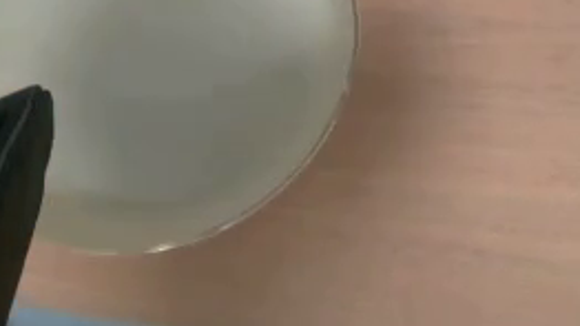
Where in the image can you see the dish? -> <147, 54>
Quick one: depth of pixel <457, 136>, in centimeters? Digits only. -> 24.0
